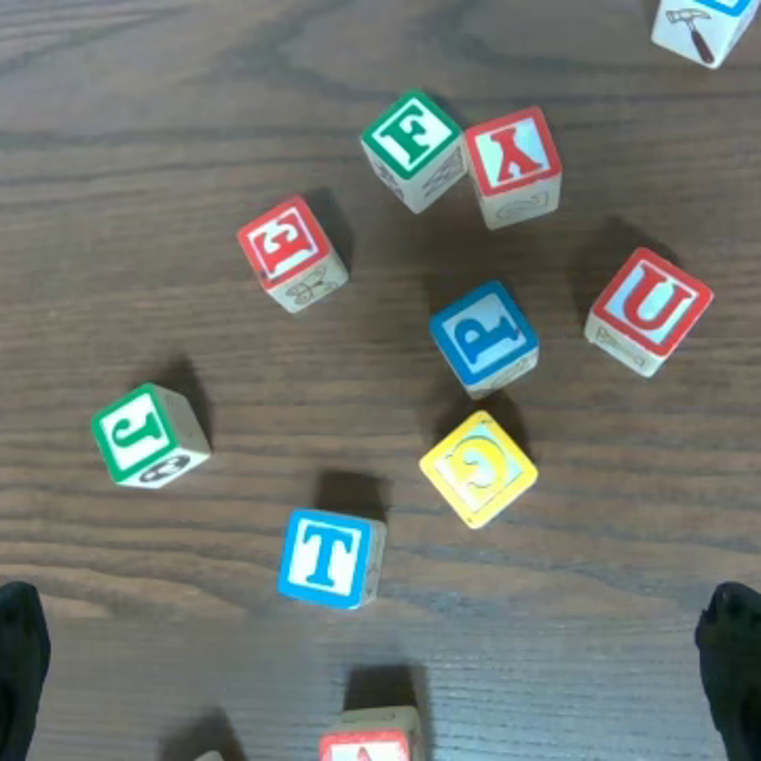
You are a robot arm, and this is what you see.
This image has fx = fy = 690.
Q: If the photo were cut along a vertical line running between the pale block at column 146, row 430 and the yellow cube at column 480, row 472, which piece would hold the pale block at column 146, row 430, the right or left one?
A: Left.
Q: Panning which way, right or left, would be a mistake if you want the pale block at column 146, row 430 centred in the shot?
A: Right.
